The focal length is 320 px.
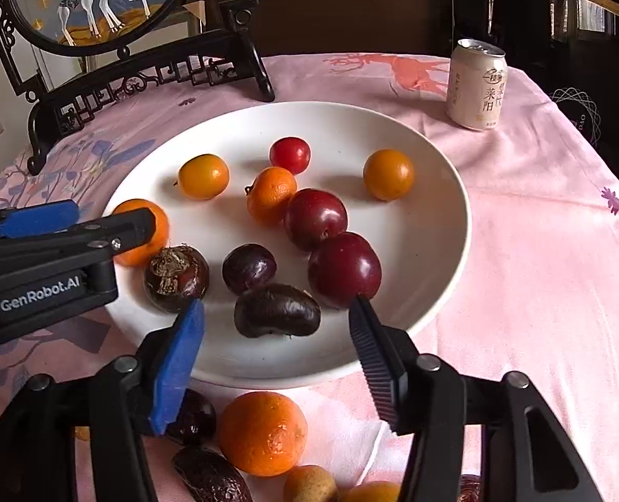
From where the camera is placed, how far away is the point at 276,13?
851 mm

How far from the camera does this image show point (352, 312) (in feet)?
0.39

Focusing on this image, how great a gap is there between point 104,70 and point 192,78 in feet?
0.45

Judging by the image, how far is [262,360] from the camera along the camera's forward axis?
157 millimetres

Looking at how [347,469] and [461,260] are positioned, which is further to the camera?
[461,260]

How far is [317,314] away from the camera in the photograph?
5.81 inches

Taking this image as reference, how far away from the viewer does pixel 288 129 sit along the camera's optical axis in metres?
0.28

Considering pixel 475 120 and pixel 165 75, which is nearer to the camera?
pixel 475 120

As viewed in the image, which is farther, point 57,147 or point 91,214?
point 57,147

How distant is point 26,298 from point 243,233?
0.524 feet

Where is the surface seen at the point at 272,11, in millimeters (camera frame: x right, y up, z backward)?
(-106, 798, -847)

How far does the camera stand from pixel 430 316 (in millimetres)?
139

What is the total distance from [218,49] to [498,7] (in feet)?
2.79

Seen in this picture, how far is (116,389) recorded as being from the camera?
63 mm

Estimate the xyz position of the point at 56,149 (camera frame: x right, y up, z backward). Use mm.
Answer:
(-398, 153, -371)

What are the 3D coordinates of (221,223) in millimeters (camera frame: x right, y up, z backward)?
(-64, 20, -227)

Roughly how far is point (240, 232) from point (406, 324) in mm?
131

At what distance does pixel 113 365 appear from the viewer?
0.07 metres

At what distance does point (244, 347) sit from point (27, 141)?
55.08 inches

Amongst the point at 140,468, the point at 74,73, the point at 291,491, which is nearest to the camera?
the point at 140,468

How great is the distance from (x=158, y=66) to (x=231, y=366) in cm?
41.8

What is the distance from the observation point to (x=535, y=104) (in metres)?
0.32

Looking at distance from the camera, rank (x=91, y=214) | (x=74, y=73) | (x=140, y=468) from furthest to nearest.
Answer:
(x=74, y=73) → (x=91, y=214) → (x=140, y=468)
